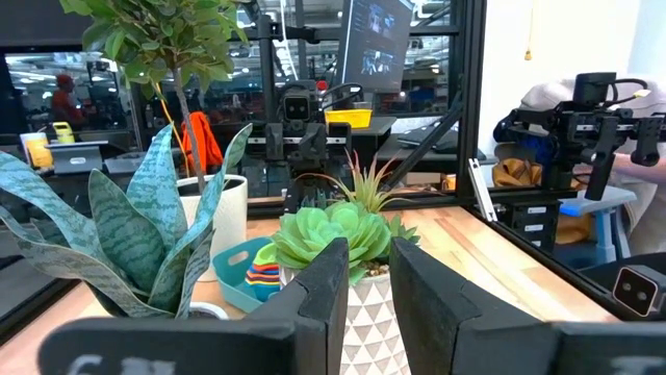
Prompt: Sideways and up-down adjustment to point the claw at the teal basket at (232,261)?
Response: Left by 6.2 inches / down by 7.9 inches.

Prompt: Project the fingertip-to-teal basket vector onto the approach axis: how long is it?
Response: Approximately 12.4 inches.

